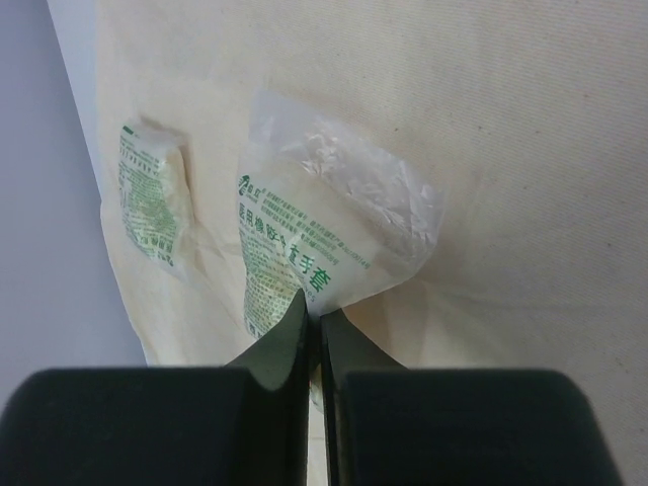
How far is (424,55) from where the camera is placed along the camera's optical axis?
0.108 meters

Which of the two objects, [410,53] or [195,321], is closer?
[410,53]

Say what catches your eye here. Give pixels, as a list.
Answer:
- clear packet (334,203)

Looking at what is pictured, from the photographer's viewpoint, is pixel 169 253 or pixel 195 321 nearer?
pixel 169 253

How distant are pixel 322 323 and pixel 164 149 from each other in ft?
0.623

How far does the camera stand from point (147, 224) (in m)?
0.286

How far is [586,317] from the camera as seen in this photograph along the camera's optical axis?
9.6 cm

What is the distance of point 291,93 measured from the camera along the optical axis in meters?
0.157

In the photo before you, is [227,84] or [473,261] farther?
[227,84]

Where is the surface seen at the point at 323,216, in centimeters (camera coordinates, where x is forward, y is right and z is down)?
(12.6, 0.1, -0.8)

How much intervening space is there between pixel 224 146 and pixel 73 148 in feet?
1.444

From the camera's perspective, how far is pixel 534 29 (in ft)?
0.284

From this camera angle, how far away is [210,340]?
335 mm

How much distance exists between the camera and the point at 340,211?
5.02 inches

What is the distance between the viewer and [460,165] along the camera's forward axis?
0.110 metres

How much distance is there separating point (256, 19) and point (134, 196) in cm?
17.0

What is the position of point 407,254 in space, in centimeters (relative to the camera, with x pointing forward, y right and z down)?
(12.4, 2.8, 0.4)

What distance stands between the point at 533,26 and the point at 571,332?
0.075 metres
